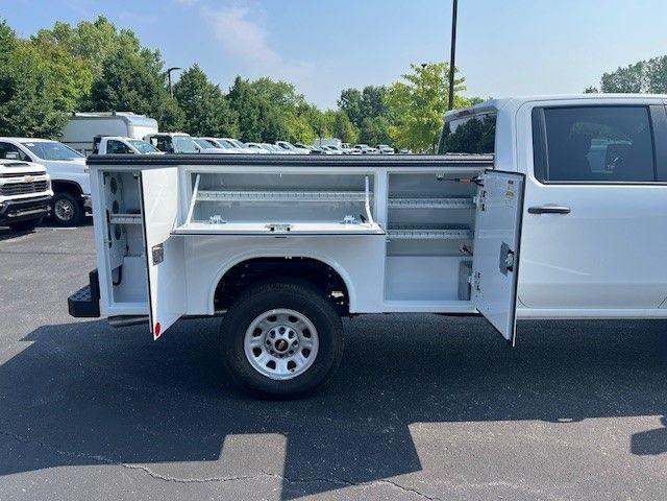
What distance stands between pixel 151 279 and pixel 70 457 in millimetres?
1203

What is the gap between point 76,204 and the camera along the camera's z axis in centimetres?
1218

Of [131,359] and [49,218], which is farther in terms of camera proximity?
[49,218]

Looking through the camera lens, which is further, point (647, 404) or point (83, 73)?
point (83, 73)

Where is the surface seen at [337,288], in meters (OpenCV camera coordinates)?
(0.03, 0.30, 4.01)

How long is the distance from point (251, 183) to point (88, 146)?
22823 millimetres

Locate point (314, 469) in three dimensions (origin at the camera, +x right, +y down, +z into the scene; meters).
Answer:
(-0.11, 1.30, 3.06)

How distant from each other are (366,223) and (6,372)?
330 cm

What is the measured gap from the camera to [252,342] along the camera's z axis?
3.74 m

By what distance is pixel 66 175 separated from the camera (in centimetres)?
1197

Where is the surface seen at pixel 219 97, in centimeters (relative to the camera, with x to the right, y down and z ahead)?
(-819, -1096, 3684)

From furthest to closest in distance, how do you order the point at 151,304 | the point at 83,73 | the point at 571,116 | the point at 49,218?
the point at 83,73
the point at 49,218
the point at 571,116
the point at 151,304

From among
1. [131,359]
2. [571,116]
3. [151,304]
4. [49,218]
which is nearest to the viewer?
[151,304]

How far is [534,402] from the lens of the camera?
3.85 metres

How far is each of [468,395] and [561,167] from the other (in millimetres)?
1838

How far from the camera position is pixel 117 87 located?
31.7 metres

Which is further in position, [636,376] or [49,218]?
[49,218]

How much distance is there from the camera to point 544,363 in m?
4.52

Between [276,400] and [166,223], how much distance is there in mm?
1511

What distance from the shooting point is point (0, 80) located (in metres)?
20.5

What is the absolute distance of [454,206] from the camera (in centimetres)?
397

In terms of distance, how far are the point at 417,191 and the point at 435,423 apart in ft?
5.77

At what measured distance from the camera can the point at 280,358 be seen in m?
3.78
